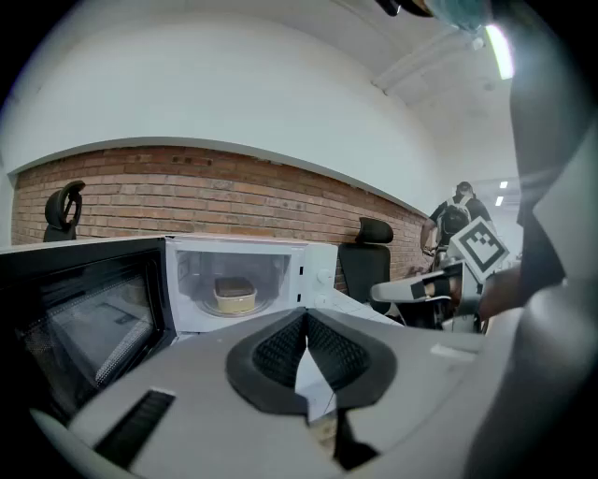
Now determine: pixel 405,146 or the low tub located at 234,296, which is farther from the camera? Pixel 405,146
Need the closer of pixel 237,222 and pixel 256,241 to the camera. Pixel 256,241
Is pixel 323,267 more than 20 cm from where the picture was taken? Yes
Can you tell how far pixel 379,203 is from the camera? Round it. 118 cm
Would you say pixel 193,274 sits under 80 cm away from the camera? Yes
